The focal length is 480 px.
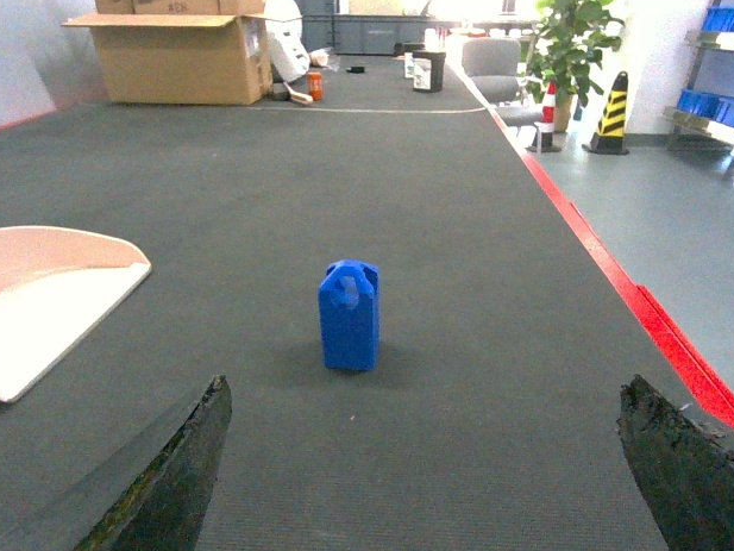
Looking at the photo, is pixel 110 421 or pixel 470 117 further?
pixel 470 117

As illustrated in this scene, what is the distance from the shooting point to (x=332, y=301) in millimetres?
386

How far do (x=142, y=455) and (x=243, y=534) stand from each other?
0.257 meters

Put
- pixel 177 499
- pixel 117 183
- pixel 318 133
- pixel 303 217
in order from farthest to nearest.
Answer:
pixel 318 133, pixel 117 183, pixel 303 217, pixel 177 499

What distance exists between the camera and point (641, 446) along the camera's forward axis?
89 millimetres

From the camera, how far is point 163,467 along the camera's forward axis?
0.241ft

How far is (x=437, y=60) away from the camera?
65.60 inches

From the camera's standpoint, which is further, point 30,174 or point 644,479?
point 30,174

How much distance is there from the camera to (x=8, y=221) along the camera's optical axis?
72.4cm

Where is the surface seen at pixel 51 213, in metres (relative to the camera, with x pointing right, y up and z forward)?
(-0.497, 0.098, 0.757)

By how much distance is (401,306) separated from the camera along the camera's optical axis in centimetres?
51.3

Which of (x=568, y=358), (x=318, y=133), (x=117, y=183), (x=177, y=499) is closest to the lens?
(x=177, y=499)

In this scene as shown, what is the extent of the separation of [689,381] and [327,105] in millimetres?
1315

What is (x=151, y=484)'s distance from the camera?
0.071 m

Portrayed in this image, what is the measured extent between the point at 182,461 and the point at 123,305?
49.9 cm

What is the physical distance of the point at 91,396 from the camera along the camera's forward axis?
39.7 centimetres

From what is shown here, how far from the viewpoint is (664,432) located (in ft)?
0.272

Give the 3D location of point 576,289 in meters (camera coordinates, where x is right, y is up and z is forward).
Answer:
(0.243, -0.017, 0.545)

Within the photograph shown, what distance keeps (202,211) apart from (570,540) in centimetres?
66.7

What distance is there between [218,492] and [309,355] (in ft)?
0.490

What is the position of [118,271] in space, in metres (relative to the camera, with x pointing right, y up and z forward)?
(-0.294, 0.004, 0.567)

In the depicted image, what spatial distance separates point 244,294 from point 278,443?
0.736 feet

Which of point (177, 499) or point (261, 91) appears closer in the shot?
point (177, 499)
